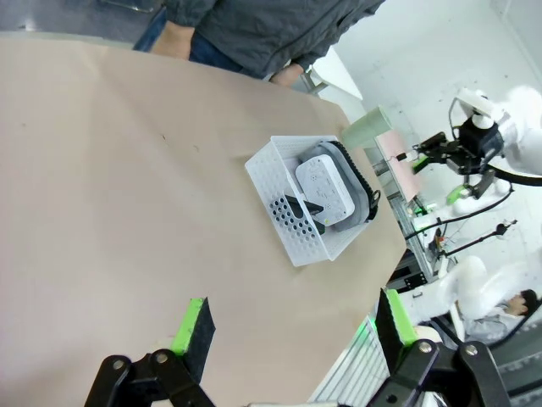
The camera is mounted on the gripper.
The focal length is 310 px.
In three-dimensional space, how far apart are the basket at (287, 222) and the point at (239, 234) in inches? 3.5 inches
What distance is the basket at (287, 222) from the camera at in inches? 19.2 inches
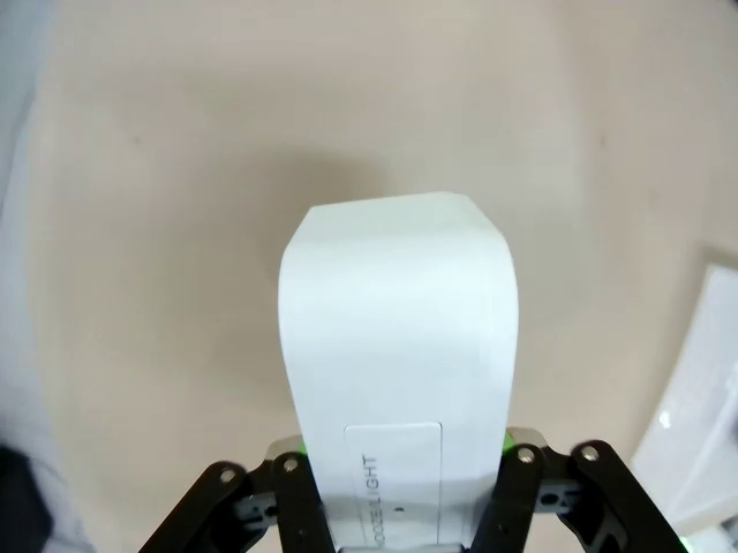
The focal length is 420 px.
In three-dimensional space, how far apart are the point at (676, 249) and the point at (665, 472) in inches? 7.6 inches
What distance is the box at (398, 346) from the camera at in inches? 2.9 inches
